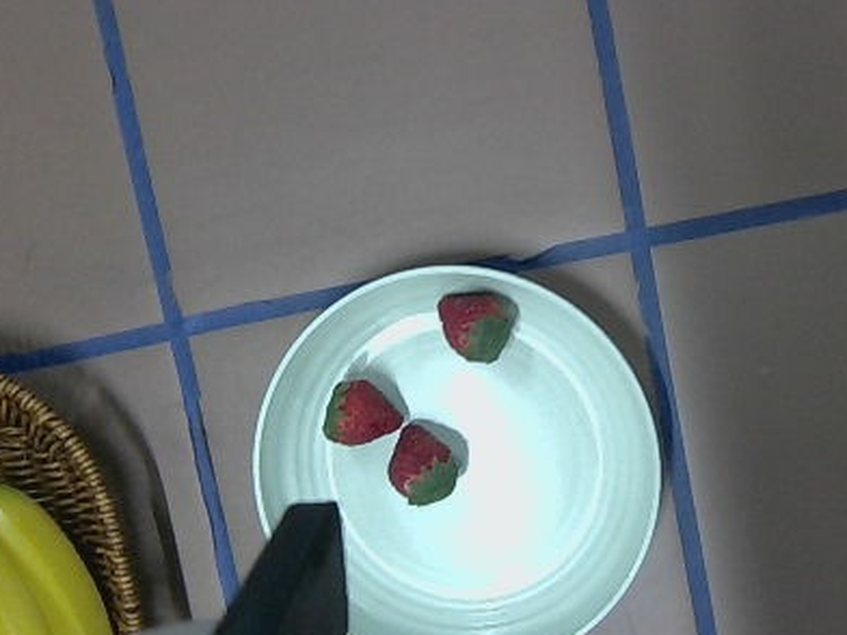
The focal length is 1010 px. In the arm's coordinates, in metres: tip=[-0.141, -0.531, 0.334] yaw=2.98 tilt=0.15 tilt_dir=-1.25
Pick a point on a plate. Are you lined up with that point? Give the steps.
Plate: at (485, 579)
Spot straight below the gripper: (660, 310)
Error right in the image ≈ -0.089 m
Error up in the image ≈ -0.134 m
Image right, in the arm's axes = (cos(yaw), sin(yaw)) = (cos(2.98), sin(2.98)) = (-0.987, 0.161)
Image up, in the arm's axes = (-sin(yaw), cos(yaw)) = (-0.161, -0.987)
Move = error right · image right + error up · image up = -0.089 · (-0.987, 0.161) + (-0.134) · (-0.161, -0.987) = (0.109, 0.118) m
Goal = tip + move = (-0.141, -0.531) + (0.109, 0.118) = (-0.032, -0.413) m
Distance to move = √(0.109² + 0.118²) = 0.161 m
Lined up (within 0.02 m)? 0.161 ≥ 0.02, so no
